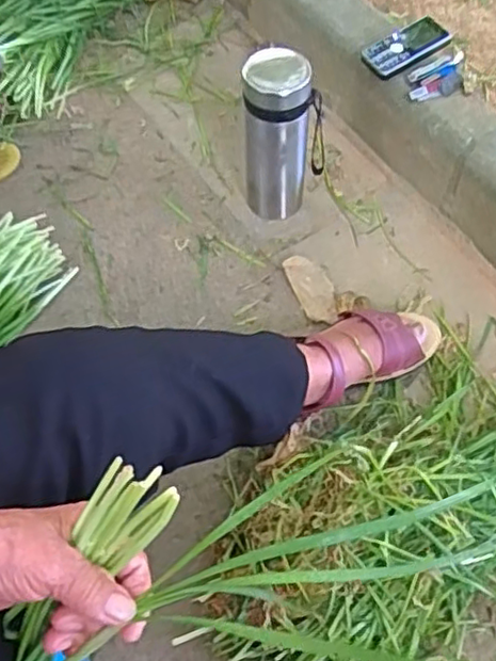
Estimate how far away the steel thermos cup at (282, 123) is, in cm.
93.6
